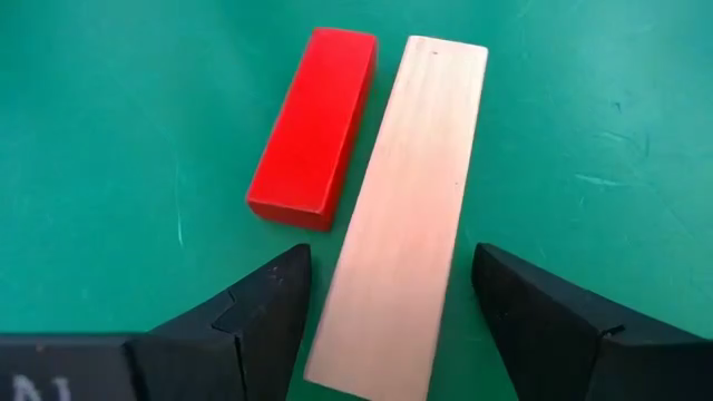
### in the picture, is the red bar @ x=312, y=123 down or up relative to the tan wooden bar @ x=407, y=199?
up

### In the camera view, which horizontal direction from the gripper is the red bar @ x=312, y=123 in?
left

